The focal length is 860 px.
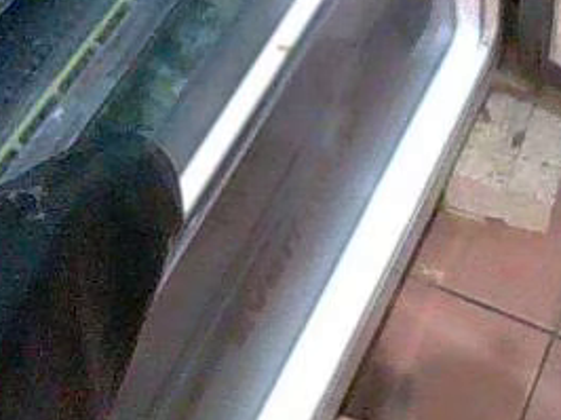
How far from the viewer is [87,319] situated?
0.08 m

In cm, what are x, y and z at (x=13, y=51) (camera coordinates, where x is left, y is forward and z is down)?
(11.8, 39.7, -7.1)

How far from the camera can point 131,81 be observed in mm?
390

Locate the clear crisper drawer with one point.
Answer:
(207, 34)

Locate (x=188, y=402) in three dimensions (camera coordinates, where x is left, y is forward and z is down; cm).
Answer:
(4.8, 48.6, 10.1)

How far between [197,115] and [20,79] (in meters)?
0.08

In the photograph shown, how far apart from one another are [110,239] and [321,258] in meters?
0.51

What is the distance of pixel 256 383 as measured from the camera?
57.3 centimetres

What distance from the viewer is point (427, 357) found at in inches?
27.85

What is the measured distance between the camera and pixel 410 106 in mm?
636

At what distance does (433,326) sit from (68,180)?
654 millimetres

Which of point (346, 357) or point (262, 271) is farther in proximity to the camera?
point (346, 357)

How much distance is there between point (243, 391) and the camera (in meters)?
0.56

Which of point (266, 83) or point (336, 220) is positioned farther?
point (336, 220)

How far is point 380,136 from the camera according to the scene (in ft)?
1.96

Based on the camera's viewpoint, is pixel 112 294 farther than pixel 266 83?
No

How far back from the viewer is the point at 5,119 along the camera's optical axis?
383 millimetres
